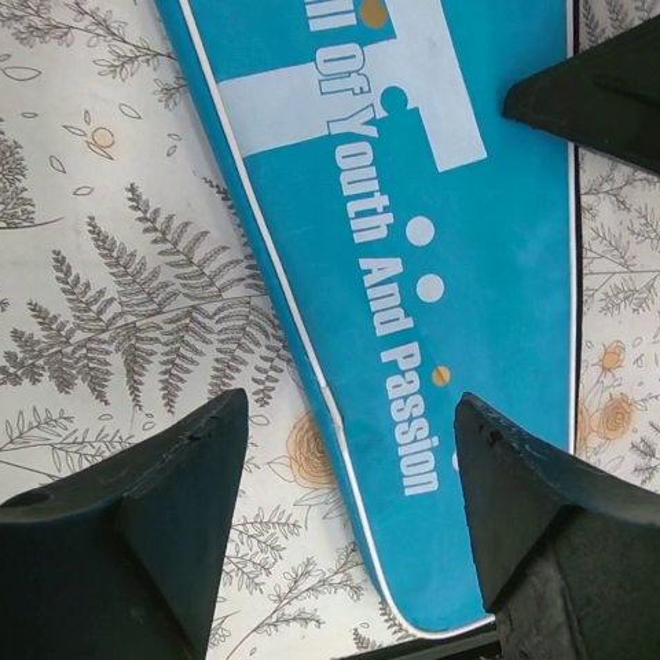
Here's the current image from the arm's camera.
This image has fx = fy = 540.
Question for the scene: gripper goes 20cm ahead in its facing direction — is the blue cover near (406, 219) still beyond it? no
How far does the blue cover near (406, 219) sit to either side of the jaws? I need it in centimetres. right: 2cm
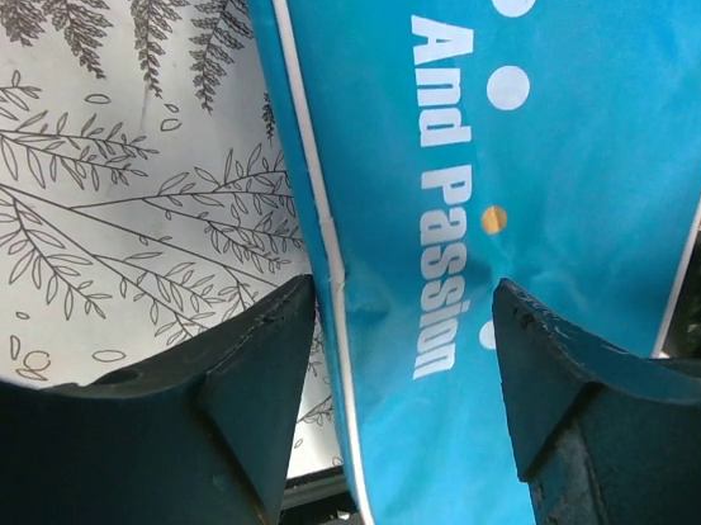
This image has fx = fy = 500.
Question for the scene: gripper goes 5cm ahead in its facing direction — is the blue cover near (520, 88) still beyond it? no
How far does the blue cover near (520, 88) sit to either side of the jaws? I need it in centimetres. right: 3cm
